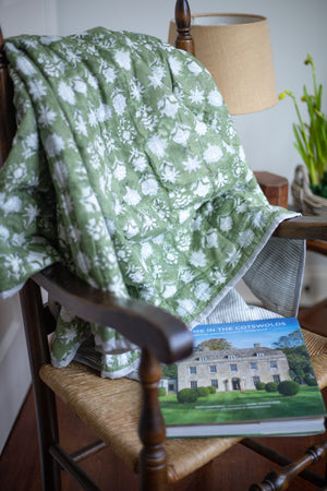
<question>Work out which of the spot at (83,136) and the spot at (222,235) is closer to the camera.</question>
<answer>The spot at (83,136).</answer>
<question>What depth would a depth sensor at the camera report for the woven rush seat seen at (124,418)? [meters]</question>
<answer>1.34 m.</answer>
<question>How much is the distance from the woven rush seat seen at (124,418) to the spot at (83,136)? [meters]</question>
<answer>0.49 m.</answer>
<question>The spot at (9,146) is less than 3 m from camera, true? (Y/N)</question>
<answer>Y.</answer>
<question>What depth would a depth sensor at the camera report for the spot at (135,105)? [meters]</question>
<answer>1.53 m.</answer>
